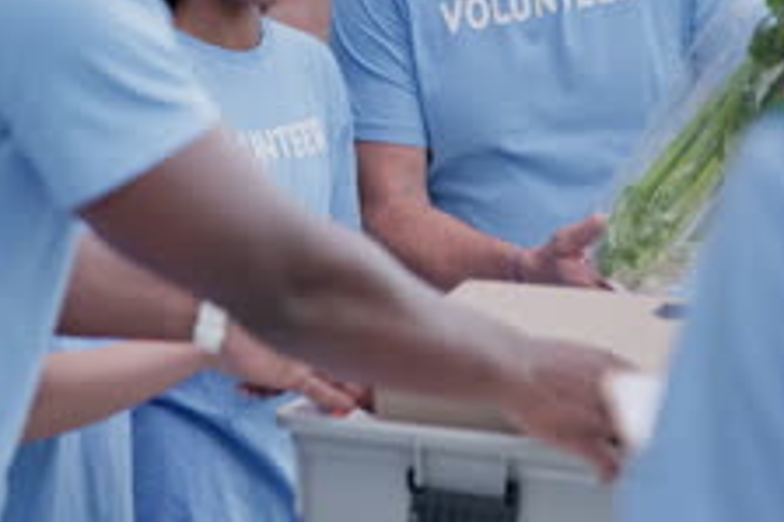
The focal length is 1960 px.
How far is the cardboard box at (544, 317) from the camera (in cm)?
233.8
